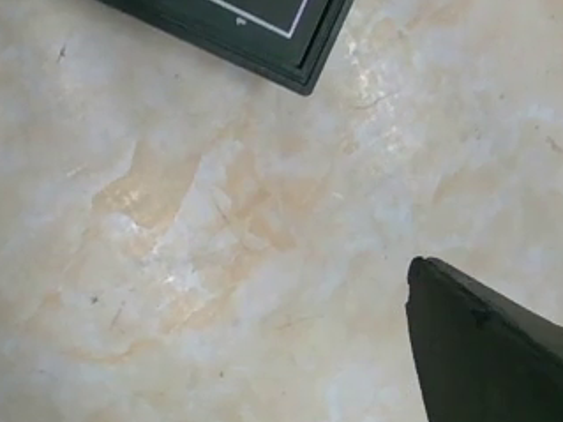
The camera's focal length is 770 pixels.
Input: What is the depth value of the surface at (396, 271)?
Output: 12.7 inches
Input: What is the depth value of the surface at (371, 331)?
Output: 12.8 inches
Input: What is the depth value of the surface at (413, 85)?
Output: 11.9 inches
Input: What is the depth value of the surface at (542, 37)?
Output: 12.5 inches
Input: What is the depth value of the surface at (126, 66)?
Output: 10.2 inches
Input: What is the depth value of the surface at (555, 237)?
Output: 13.6 inches
